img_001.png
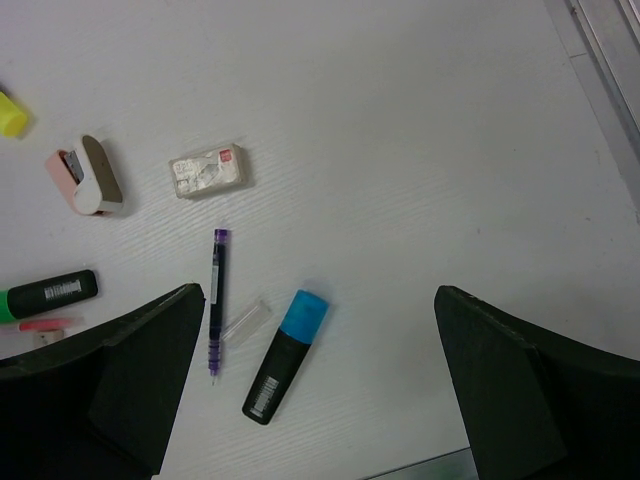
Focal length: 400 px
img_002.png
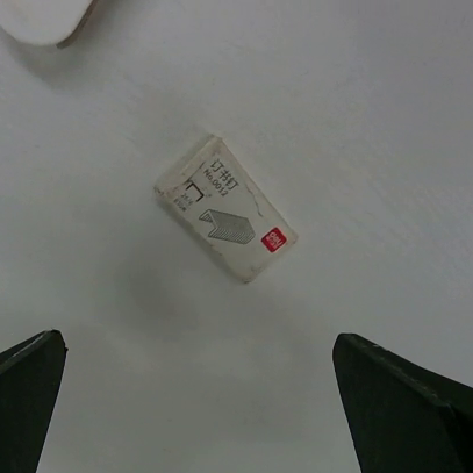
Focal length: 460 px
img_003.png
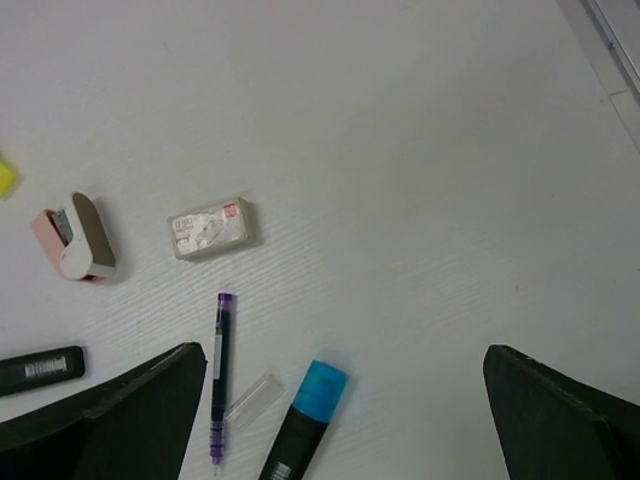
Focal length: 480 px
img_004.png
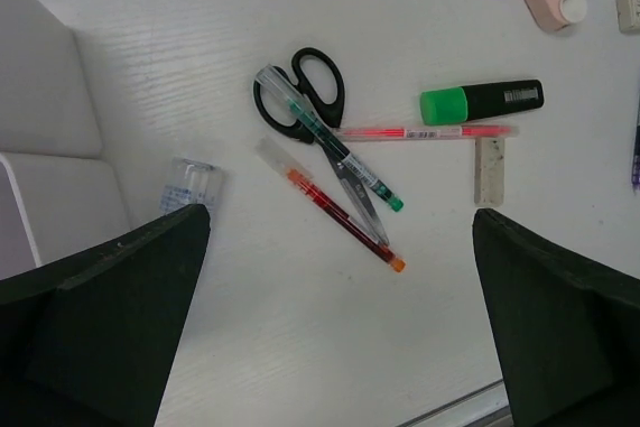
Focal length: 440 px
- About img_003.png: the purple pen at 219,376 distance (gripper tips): 192 mm
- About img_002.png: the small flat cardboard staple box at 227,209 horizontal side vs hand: right
